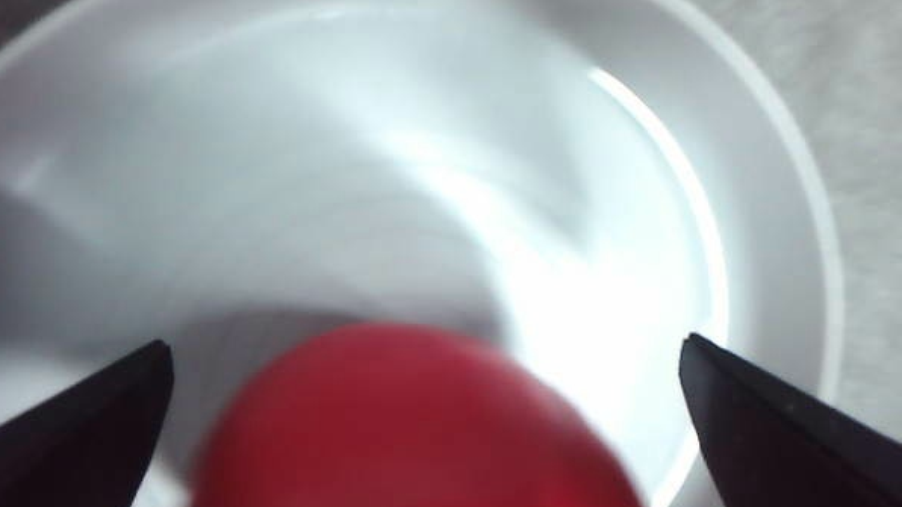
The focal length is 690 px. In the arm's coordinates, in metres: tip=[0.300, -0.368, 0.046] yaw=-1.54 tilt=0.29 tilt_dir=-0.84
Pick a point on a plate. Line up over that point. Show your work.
Plate: pixel (388, 130)
Spot straight below the gripper: (434, 356)
Error right in the image: about -0.006 m
Error up in the image: about 0.040 m
Image right, in the arm's axes = (cos(yaw), sin(yaw)) = (cos(-1.54), sin(-1.54)) = (0.031, -1.000)
Image up, in the arm's axes = (-sin(yaw), cos(yaw)) = (1.000, 0.031)
Move = error right * image right + error up * image up = -0.006 * (0.031, -1.000) + 0.040 * (1.000, 0.031) = (0.040, 0.007) m
New position = tip + move = (0.300, -0.368) + (0.040, 0.007) = (0.340, -0.361) m
Length of the move = sqrt(0.040^2 + 0.007^2) = 0.041 m
Lined up already (within 0.02 m)? 0.041 >= 0.02, so no
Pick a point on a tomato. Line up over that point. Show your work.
Tomato: pixel (410, 448)
Spot straight below the gripper: (434, 356)
Error right in the image: about -0.009 m
Error up in the image: about -0.005 m
Image right, in the arm's axes = (cos(yaw), sin(yaw)) = (cos(-1.54), sin(-1.54)) = (0.031, -1.000)
Image up, in the arm's axes = (-sin(yaw), cos(yaw)) = (1.000, 0.031)
Move = error right * image right + error up * image up = -0.009 * (0.031, -1.000) + (-0.005) * (1.000, 0.031) = (-0.005, 0.009) m
New position = tip + move = (0.300, -0.368) + (-0.005, 0.009) = (0.295, -0.359) m
Length of the move = sqrt((-0.005)^2 + 0.009^2) = 0.010 m
Lined up already (within 0.02 m)? 0.010 < 0.02, so yes
